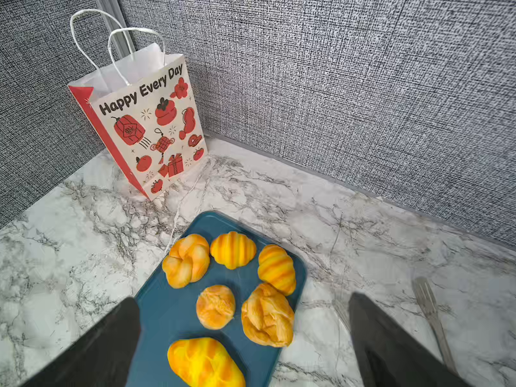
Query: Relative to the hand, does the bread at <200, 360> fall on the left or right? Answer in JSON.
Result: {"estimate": "left"}
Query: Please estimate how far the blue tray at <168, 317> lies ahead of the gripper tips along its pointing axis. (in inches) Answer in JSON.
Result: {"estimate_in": 7.5}
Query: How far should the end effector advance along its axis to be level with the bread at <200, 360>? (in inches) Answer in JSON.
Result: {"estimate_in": 4.7}
